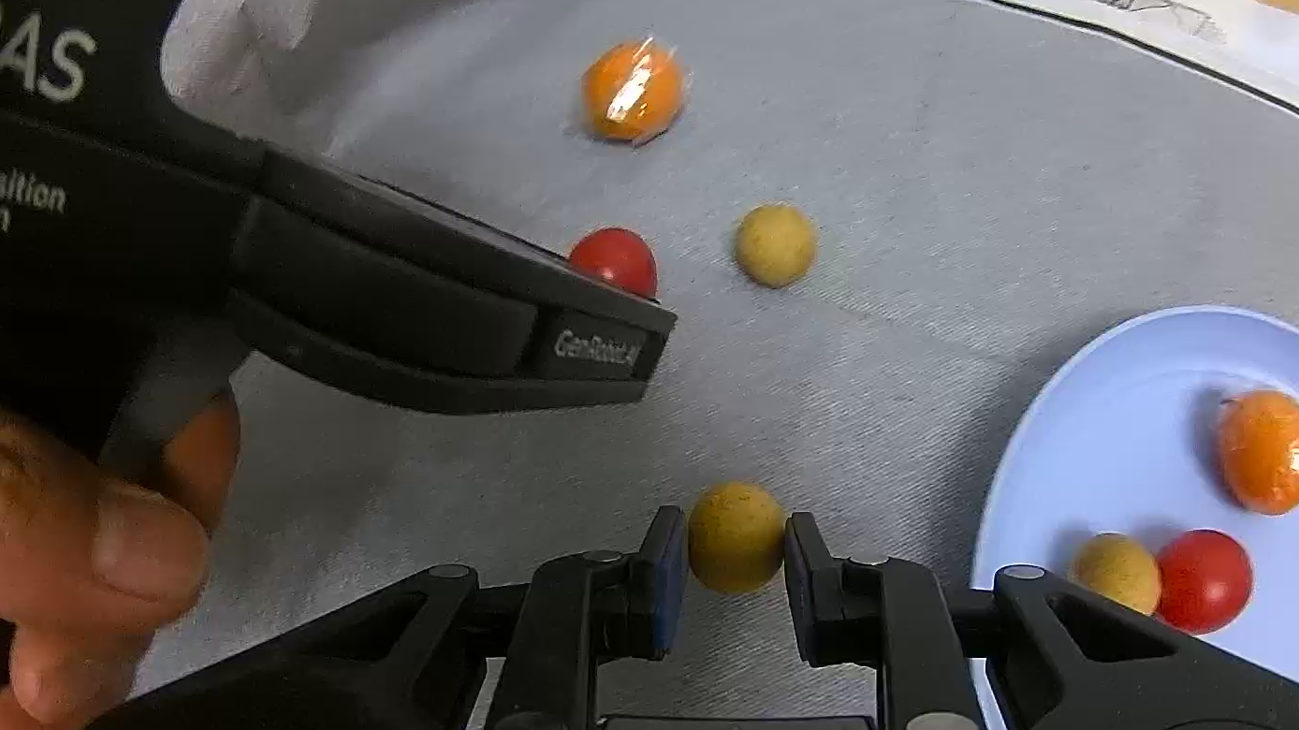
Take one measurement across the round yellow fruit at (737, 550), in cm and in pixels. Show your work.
True size ≈ 2.3 cm
Endpoints: (737, 482), (737, 592)
Apparent size = 592 - 482 = 110 px
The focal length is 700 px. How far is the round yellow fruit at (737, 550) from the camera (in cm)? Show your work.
Distance from the camera = focal length × true size / apparent size = 700 × 2.3 / 110 = 14.6 cm
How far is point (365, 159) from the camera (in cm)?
27.5
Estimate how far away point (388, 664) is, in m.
0.063
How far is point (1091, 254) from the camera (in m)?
0.241
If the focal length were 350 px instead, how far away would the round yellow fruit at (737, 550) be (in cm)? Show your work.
Distance from the camera = focal length × true size / apparent size = 350 × 2.3 / 110 = 7.3 cm
